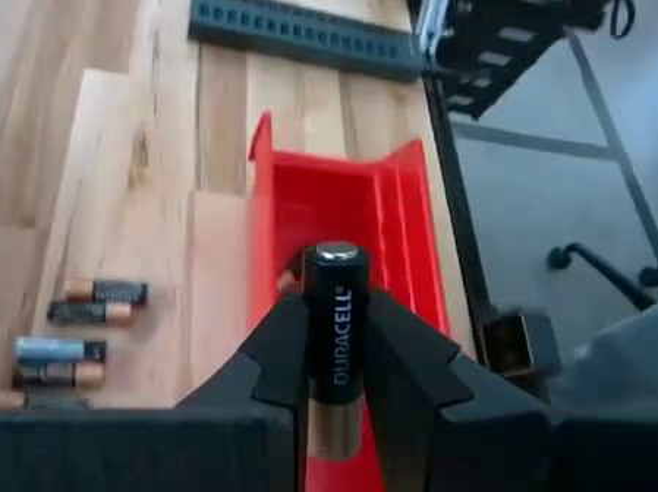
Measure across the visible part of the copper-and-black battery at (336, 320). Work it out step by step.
Physical size ~ 4.5 cm
Opposite edges: (336, 242), (336, 459)
Size in the image = 459 - 242 = 217 px
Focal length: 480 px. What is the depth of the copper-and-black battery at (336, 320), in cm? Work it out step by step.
Depth = focal length * physical size / size in the image = 480 * 4.5 / 217 = 10.0 cm
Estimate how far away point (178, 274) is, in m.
0.328
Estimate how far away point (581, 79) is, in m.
1.957
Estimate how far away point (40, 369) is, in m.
0.270
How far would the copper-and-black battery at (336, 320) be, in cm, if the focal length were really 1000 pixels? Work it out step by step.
Depth = focal length * physical size / size in the image = 1000 * 4.5 / 217 = 20.7 cm
